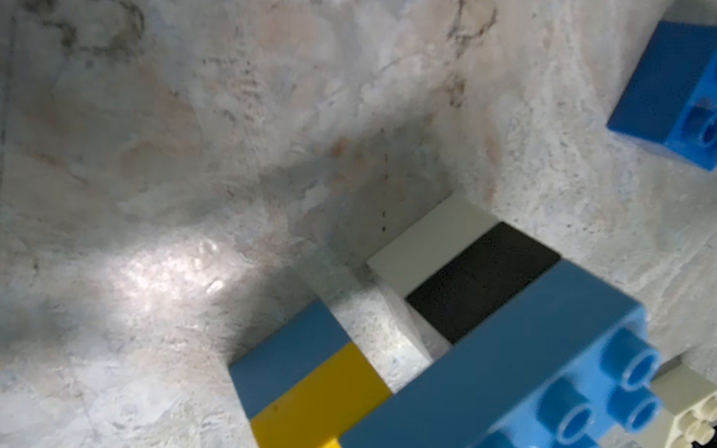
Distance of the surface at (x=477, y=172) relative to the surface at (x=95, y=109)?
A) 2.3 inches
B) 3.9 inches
B)
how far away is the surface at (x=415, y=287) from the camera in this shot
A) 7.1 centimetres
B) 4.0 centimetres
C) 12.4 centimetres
C)
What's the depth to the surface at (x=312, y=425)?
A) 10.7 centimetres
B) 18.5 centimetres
A)
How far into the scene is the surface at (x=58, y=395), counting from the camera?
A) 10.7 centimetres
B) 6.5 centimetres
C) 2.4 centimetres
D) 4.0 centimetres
A)
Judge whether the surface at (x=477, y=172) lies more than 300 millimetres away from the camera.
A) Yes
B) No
B)
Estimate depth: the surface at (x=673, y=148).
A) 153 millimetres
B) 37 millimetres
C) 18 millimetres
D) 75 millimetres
A)
